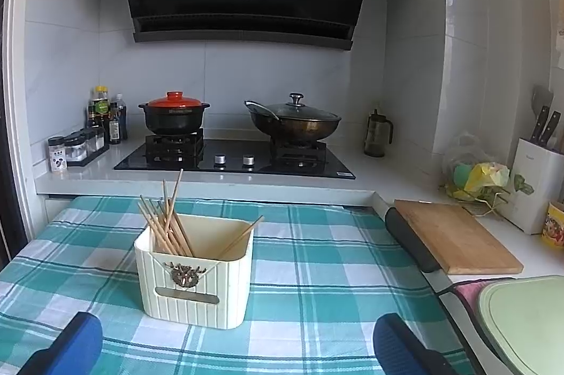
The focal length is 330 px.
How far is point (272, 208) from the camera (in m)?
0.876
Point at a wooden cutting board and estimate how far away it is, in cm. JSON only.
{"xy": [455, 239], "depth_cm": 58.8}
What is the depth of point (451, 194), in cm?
85.7
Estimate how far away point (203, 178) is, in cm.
93.3
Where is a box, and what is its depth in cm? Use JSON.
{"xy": [202, 289], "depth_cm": 45.1}
